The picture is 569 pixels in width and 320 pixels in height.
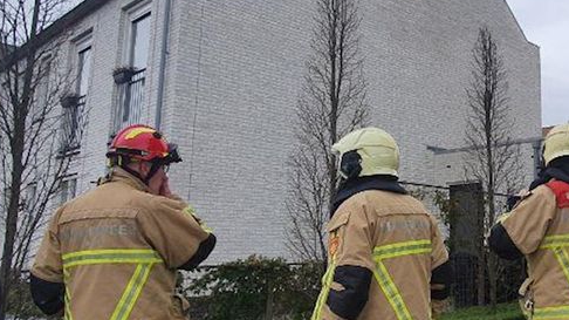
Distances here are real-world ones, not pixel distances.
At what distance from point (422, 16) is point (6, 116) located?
35.5 feet

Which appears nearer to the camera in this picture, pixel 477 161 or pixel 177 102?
pixel 177 102

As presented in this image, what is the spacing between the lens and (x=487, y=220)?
37.2ft

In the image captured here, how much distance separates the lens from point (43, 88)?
7.04 meters

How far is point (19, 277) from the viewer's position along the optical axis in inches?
253

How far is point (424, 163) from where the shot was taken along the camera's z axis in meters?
14.3

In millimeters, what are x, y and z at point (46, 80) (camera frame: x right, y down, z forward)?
(-2350, -792, 6561)

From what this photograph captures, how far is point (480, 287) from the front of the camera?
36.3 feet

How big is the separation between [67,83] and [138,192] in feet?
20.5

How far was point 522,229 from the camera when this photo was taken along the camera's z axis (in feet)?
12.1

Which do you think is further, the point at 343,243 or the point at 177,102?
the point at 177,102

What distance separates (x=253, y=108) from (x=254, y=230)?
88.8 inches

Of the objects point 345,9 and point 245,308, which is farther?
point 345,9

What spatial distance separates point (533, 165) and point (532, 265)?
9.74m

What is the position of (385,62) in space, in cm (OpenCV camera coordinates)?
(222, -212, 1386)

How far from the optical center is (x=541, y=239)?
3672mm

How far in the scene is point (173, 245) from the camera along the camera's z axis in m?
3.20

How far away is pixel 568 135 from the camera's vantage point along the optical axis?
389 centimetres

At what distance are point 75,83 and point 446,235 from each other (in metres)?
8.82

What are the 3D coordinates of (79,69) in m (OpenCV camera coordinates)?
(-4.75, -2.10, 15.34)

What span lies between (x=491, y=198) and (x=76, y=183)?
8.66 m

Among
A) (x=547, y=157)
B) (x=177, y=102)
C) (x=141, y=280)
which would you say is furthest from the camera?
(x=177, y=102)

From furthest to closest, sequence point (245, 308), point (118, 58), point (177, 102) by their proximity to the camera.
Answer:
1. point (118, 58)
2. point (177, 102)
3. point (245, 308)
